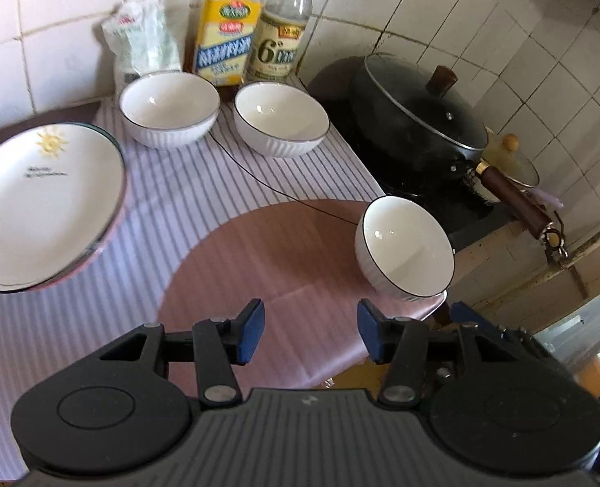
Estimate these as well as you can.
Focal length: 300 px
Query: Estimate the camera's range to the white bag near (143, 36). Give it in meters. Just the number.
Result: 0.278
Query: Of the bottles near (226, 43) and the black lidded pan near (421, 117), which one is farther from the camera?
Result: black lidded pan
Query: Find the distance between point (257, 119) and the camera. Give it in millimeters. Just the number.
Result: 365
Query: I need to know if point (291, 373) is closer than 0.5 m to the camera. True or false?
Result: True
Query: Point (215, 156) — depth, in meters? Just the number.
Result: 0.346
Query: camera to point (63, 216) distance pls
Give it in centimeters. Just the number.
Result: 23.3
